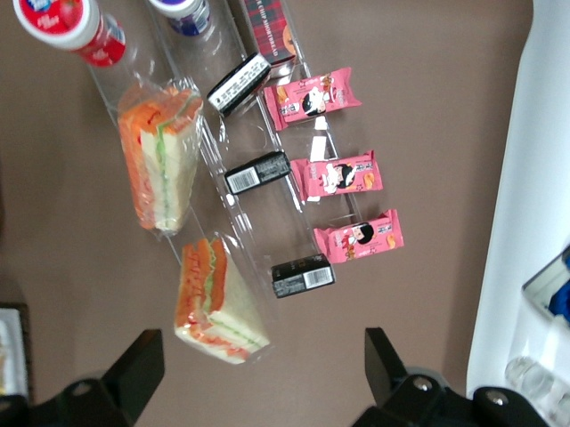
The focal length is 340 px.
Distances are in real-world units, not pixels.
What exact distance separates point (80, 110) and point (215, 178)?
0.210m

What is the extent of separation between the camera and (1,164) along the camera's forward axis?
483 millimetres

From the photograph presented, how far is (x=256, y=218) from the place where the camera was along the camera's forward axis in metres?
0.531

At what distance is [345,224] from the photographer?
21.59 inches

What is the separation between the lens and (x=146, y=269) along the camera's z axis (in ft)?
1.734

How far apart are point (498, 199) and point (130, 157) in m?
0.565

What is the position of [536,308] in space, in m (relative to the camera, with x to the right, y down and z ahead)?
(0.450, 0.172, 0.617)

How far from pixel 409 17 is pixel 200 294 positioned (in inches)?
19.38

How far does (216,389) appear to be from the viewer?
0.572 meters

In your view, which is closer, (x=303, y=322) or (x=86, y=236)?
(x=86, y=236)

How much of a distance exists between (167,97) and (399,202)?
15.13 inches

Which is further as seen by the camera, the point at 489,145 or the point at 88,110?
the point at 489,145

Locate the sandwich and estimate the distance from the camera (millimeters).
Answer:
(218, 302), 292 millimeters

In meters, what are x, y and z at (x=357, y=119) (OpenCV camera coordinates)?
(0.105, -0.145, 0.526)

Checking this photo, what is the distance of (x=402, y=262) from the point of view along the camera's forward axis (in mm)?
571

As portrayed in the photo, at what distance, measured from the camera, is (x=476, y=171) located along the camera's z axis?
0.560 m

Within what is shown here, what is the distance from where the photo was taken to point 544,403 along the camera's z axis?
610mm

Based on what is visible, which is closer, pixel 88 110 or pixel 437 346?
pixel 88 110
